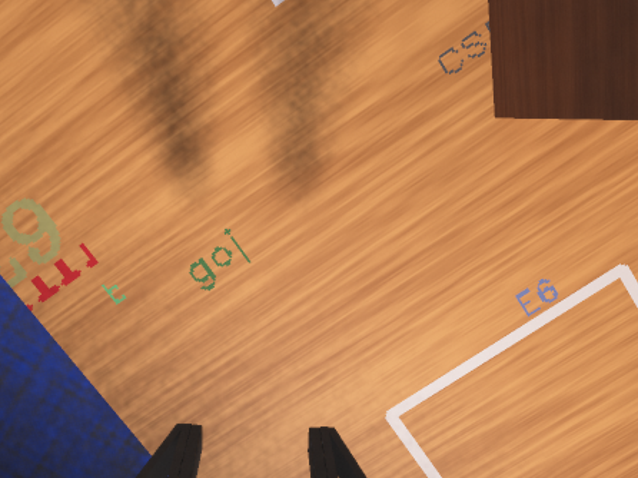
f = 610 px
Prompt: Project the fingertip-to-point at (608,126) vector onto the approach axis: how long is it?
Response: Approx. 54 millimeters

Prompt: Project the fingertip-to-point at (106,182) vector onto the approach axis: how long is it?
Response: Approx. 51 millimeters

Prompt: Project the fingertip-to-point at (448,371) vector onto the approach axis: how long is it?
Response: Approx. 53 millimeters

Prompt: lateral delta fingertips to the point at (448,371)
Response: 57 millimeters right

